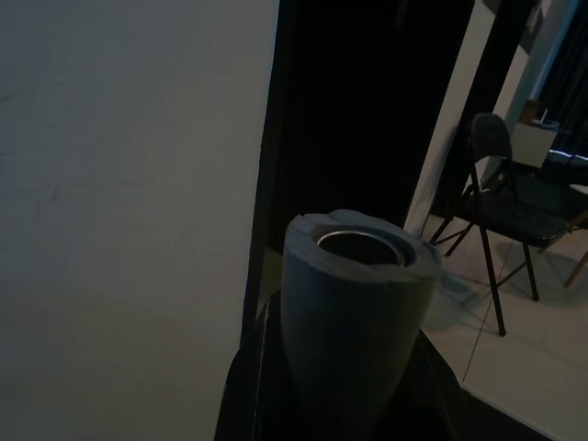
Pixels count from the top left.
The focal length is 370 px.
(1) Does point (299, 319) lie beyond 30 mm of the camera?
Solution: Yes.
(2) How long would a straight line from point (14, 100) to point (95, 38) be?
Solution: 66 mm.
(3) For point (161, 176) and point (14, 100), whose distance to the camera is larger?
Solution: Point (161, 176).
